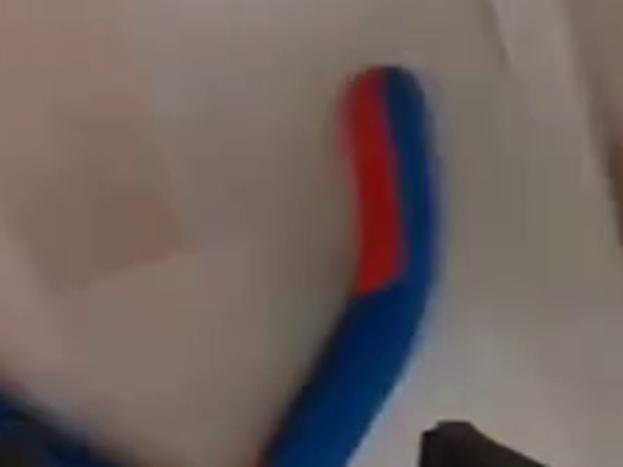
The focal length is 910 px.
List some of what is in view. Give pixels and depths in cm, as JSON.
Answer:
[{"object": "red-and-blue-handled pliers", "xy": [311, 454], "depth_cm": 14.7}]

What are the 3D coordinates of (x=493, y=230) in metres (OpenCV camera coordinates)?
(0.026, 0.000, 0.139)

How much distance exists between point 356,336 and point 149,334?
33mm

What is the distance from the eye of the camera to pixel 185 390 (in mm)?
147

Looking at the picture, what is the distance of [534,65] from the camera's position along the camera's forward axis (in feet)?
0.440

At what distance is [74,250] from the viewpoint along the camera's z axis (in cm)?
14.2

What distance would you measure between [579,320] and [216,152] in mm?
59

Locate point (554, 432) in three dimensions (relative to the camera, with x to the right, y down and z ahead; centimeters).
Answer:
(3.7, 3.1, 14.6)

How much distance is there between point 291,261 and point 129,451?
44mm

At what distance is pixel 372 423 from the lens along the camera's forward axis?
14.6cm

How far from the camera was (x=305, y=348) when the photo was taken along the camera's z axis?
0.145 metres

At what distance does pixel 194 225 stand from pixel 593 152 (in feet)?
0.190

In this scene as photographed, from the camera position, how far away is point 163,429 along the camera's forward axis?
0.149 m

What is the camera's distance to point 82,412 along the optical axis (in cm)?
14.9

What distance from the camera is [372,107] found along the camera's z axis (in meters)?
0.136
